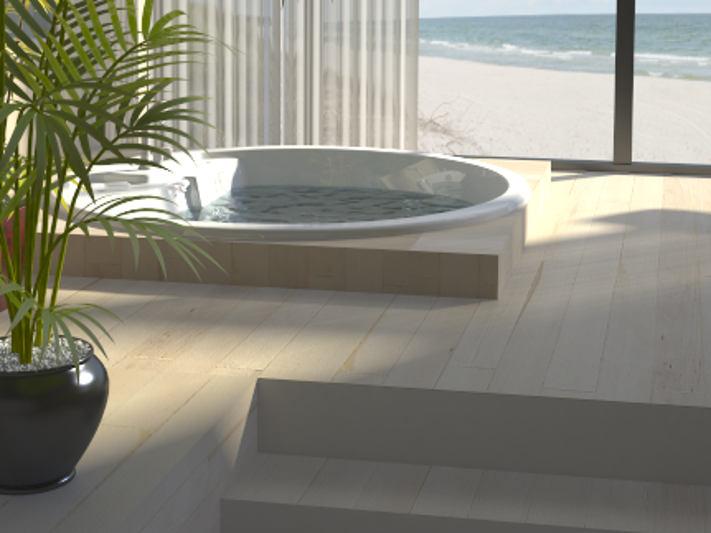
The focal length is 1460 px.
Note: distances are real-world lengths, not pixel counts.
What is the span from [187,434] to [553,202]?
2.70 m

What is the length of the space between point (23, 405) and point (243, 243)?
1.60m

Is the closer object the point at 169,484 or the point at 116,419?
the point at 169,484

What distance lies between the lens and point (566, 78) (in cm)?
1612

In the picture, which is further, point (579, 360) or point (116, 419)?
point (579, 360)

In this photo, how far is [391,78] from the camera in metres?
6.11

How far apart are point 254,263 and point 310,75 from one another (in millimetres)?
2113

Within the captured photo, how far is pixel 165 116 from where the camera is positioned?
281 centimetres

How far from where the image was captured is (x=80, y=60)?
2.70m

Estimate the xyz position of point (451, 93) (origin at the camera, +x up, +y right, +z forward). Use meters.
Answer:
(1.92, 1.07, 16.18)

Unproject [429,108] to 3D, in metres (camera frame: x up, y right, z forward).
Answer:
(1.76, 0.83, 16.21)

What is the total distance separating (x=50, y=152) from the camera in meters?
2.69

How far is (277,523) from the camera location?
10.3ft

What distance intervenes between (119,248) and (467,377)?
132 centimetres

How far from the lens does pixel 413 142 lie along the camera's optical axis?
241 inches

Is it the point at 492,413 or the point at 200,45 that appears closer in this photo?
the point at 492,413

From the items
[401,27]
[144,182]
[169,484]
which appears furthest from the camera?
[401,27]

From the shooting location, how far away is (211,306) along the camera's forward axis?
13.1 feet

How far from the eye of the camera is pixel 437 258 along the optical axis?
4.06 metres

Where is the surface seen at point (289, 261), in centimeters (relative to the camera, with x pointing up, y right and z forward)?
(2, -18, 416)

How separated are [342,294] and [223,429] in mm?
1021

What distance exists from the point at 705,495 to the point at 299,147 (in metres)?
2.87

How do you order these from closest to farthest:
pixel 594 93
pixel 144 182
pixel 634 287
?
pixel 634 287 < pixel 144 182 < pixel 594 93
